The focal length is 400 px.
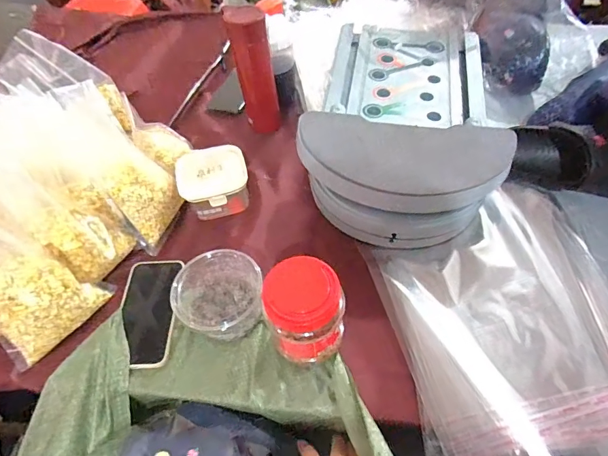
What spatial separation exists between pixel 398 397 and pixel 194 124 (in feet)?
2.040

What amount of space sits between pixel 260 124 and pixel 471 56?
0.428m

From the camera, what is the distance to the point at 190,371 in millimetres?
522

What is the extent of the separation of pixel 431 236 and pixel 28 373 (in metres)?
0.582

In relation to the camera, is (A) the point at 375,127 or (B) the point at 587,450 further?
(A) the point at 375,127

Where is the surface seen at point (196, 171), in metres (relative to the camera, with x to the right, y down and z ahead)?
(-0.171, -0.090, 0.664)

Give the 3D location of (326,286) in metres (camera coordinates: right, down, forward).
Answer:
(0.026, 0.066, 0.444)

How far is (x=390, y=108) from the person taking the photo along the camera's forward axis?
28.02 inches

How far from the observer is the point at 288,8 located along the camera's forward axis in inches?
37.40

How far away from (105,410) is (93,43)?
34.75 inches

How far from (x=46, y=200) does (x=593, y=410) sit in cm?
75.2

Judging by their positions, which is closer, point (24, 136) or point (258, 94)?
point (24, 136)

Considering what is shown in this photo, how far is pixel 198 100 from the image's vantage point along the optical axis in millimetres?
861

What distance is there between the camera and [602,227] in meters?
0.603

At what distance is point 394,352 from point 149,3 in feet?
5.472

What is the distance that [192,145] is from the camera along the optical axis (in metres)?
0.776

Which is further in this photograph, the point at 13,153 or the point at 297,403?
the point at 13,153

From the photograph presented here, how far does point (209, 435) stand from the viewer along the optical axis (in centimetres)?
50.9

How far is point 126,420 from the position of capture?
1.731 feet

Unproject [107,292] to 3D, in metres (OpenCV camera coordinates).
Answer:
(-0.282, 0.094, 0.597)

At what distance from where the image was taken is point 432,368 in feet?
1.633

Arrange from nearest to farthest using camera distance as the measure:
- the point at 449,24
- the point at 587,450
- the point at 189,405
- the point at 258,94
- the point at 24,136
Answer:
the point at 587,450
the point at 189,405
the point at 24,136
the point at 258,94
the point at 449,24

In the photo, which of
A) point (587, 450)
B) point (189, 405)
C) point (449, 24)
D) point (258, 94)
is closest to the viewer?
point (587, 450)
